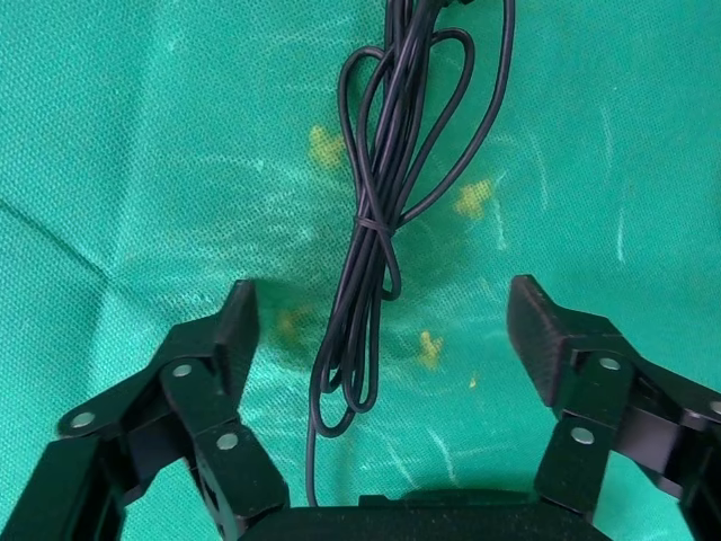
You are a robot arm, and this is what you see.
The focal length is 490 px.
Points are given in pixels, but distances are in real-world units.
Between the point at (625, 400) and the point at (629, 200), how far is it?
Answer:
12.2 centimetres
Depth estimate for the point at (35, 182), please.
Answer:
13.4 centimetres
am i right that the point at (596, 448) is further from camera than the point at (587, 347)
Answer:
nope
